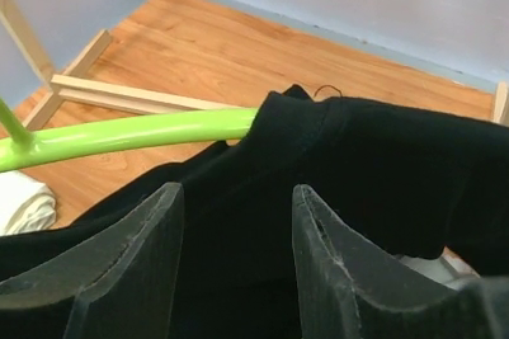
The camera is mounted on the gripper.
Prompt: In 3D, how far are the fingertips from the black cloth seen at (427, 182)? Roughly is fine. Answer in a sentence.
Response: From the fingertips, the distance to the black cloth seen at (427, 182) comes to 8 cm.

